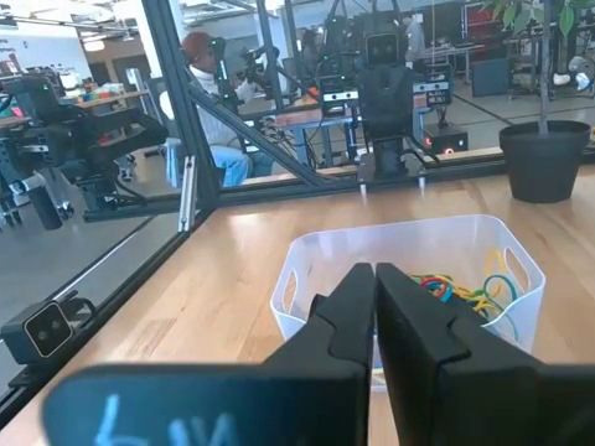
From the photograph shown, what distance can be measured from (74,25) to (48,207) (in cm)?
392.1

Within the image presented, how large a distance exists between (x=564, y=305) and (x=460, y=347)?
0.365 m

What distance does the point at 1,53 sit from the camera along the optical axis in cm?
366.4

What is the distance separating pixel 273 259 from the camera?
558 millimetres

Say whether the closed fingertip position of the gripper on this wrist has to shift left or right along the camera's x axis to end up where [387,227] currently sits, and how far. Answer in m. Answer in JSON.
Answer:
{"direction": "right", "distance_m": 0.067}

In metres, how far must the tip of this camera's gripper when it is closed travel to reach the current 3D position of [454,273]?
0.315

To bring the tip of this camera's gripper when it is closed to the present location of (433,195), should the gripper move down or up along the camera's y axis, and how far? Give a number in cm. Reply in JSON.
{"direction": "up", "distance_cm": 6.6}

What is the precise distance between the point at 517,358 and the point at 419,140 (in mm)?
709

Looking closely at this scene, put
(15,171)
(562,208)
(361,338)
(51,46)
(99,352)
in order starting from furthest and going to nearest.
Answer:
(51,46)
(15,171)
(562,208)
(99,352)
(361,338)

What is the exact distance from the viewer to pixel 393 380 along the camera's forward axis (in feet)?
0.269

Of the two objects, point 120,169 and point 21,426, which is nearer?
point 21,426

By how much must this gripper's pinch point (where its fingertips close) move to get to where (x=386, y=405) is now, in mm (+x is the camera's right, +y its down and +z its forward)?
(45, 116, 182)

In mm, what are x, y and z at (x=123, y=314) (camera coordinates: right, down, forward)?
(-205, 108, 496)

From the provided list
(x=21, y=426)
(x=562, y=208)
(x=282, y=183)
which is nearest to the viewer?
(x=21, y=426)

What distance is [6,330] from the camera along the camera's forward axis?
400 millimetres

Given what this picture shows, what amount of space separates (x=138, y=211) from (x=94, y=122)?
0.194m

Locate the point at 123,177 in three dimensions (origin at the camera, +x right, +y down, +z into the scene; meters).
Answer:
(-0.379, -0.100, 0.921)

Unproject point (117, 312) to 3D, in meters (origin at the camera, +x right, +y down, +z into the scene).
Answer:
(-0.215, 0.108, 0.504)

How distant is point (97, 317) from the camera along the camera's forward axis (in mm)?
489

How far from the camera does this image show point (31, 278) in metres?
2.765

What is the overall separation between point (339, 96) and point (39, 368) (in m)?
0.474

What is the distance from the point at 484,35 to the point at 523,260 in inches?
152.20

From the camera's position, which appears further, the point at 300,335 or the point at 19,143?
the point at 19,143

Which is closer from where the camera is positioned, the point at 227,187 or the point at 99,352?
the point at 99,352

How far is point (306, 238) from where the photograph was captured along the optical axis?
0.397m

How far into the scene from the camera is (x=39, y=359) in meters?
0.409

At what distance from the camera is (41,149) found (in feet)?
2.310
